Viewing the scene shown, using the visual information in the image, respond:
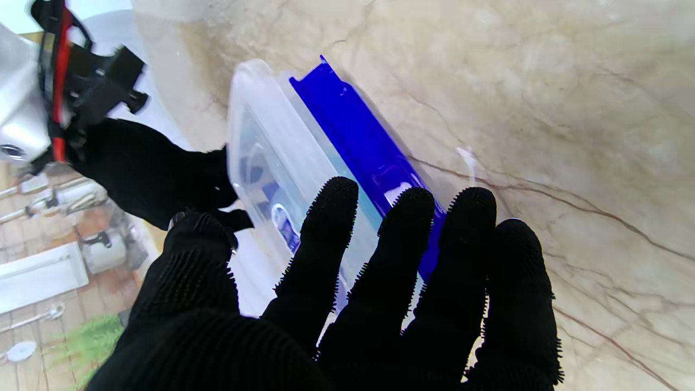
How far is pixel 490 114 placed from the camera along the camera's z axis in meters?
0.147

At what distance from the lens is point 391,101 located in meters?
0.193

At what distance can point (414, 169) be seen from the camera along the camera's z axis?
0.198 meters

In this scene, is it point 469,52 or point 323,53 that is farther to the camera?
point 323,53

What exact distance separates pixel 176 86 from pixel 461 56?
26.77 inches

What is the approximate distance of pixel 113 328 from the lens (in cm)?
45.9

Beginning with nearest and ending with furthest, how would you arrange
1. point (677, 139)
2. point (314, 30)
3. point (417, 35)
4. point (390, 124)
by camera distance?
point (677, 139), point (417, 35), point (390, 124), point (314, 30)

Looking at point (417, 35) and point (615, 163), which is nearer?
point (615, 163)

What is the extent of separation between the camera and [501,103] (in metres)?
0.141

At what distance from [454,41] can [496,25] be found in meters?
0.021

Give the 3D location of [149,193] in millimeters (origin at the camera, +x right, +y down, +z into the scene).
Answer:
(-167, -11, 259)

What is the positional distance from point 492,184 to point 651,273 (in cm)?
7.2

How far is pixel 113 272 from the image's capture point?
532 mm

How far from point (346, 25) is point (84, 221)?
0.655 metres

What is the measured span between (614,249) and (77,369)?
591 millimetres

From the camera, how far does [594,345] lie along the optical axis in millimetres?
147

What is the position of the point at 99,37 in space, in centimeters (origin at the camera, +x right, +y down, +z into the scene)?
(-67.6, -47.3, 82.1)

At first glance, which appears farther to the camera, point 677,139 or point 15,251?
point 15,251

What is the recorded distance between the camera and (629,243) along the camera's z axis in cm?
12.1

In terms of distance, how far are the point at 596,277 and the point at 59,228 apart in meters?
0.782

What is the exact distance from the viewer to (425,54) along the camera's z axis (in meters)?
0.162

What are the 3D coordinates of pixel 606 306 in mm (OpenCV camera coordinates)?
(124, 47, 136)

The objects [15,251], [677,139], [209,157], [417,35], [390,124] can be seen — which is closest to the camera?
[677,139]
